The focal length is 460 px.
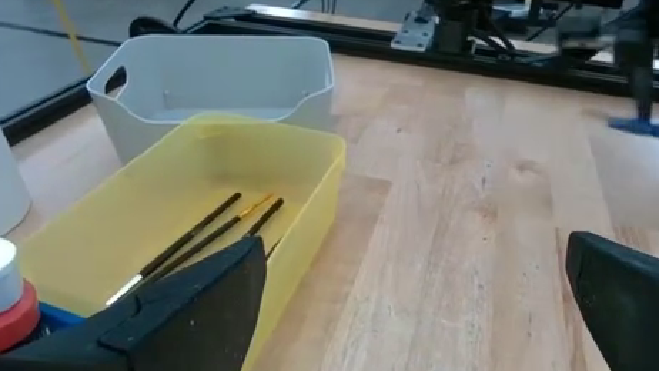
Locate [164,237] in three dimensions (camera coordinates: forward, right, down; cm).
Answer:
(34.2, -11.7, 3.7)

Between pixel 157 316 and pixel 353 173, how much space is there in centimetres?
35.1

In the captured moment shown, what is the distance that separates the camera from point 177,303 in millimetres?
75

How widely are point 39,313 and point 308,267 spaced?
159 millimetres

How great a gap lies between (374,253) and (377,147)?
0.484 feet

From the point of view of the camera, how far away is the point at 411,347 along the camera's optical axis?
0.272m

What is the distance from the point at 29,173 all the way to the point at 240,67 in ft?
0.684

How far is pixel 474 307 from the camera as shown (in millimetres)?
294

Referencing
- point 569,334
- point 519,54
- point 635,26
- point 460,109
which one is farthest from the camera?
point 519,54

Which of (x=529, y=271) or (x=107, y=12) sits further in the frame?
(x=107, y=12)

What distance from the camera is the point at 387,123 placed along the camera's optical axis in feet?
1.616

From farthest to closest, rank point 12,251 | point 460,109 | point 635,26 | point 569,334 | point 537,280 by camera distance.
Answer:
point 460,109 → point 635,26 → point 537,280 → point 569,334 → point 12,251

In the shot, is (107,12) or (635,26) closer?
(635,26)

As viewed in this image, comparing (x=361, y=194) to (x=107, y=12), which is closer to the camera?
(x=361, y=194)

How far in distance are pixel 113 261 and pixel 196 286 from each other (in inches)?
10.08

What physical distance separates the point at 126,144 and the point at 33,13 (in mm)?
3839

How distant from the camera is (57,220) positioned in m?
0.261

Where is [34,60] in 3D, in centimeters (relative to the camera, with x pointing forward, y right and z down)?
(282.5, -171.6, -73.3)

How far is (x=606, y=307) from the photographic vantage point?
0.087 meters

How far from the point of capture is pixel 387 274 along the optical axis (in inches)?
12.54

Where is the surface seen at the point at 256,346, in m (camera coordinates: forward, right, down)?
(0.260, -0.040, 0.088)

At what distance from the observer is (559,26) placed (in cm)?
38.4

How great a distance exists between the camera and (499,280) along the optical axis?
31.3 cm
